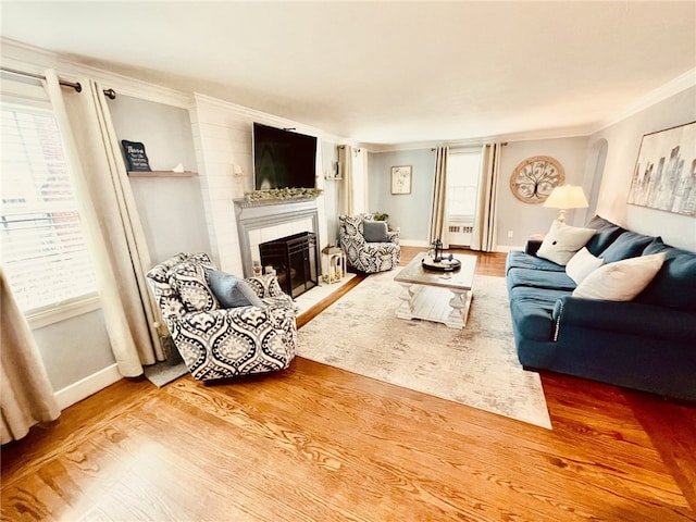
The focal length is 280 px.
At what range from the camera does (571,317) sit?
1.91 metres

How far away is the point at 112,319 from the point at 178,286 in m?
0.61

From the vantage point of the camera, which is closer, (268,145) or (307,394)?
(307,394)

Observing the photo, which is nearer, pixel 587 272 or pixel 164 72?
pixel 164 72

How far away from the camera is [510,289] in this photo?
9.59 feet

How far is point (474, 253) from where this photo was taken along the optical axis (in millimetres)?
5730

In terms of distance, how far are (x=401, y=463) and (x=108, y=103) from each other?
3145 millimetres

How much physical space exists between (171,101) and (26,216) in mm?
1405

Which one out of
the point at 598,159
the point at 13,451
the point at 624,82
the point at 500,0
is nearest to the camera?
the point at 500,0

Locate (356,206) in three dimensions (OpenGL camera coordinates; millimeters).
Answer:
(175, 1181, -5922)

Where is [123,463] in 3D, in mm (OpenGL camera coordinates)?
(-1245, -1125, -1527)

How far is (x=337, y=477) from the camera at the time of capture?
142cm

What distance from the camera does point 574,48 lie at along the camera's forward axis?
1.79 meters

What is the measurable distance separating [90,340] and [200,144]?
188 centimetres

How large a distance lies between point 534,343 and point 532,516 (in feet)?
3.78

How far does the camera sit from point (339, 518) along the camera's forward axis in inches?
49.0

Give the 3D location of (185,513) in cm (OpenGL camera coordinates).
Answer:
(-76, -117, -128)

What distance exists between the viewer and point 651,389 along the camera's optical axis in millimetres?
1839

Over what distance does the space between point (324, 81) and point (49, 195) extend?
7.00 feet

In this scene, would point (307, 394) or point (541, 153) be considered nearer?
point (307, 394)

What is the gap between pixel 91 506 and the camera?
52.3 inches

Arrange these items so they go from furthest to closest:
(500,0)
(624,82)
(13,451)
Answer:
(624,82)
(13,451)
(500,0)

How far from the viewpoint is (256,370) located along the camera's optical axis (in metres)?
2.11
